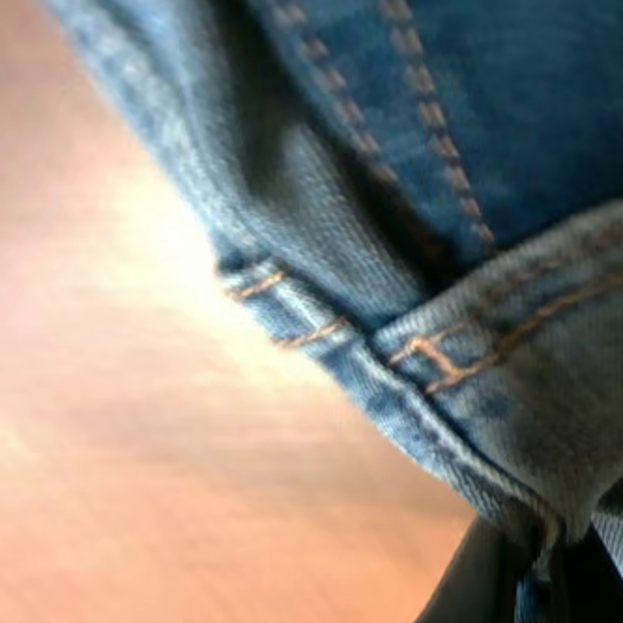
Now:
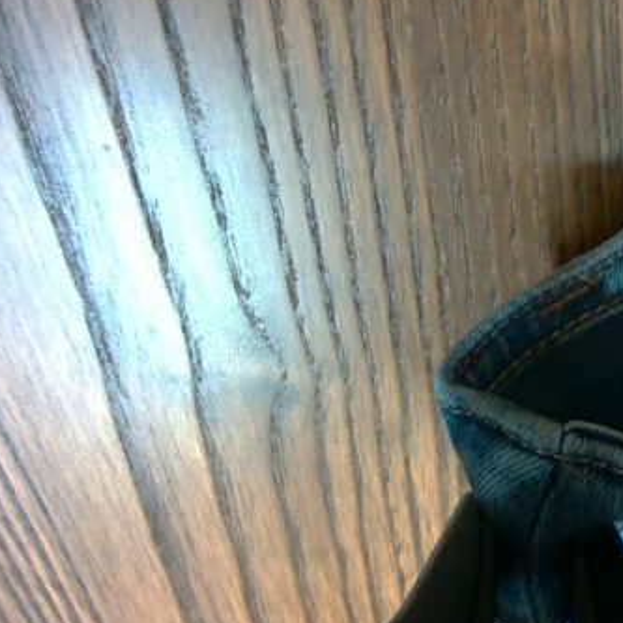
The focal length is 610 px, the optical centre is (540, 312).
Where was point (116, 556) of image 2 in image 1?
out of view
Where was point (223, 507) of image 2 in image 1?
out of view
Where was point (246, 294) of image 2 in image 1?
out of view
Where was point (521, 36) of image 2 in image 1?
out of view
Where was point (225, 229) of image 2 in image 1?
out of view
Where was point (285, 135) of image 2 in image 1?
out of view
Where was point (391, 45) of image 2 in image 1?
out of view
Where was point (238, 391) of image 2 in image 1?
out of view
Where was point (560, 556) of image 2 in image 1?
on the gripper
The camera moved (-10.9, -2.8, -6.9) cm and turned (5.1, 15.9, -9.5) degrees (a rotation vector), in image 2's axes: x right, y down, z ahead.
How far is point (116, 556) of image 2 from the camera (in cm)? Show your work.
Same point in image 1: out of view, so can't triangulate
Depth ≈ 14.2 cm
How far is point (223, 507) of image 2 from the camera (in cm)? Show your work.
Same point in image 1: out of view, so can't triangulate
Depth ≈ 13.9 cm
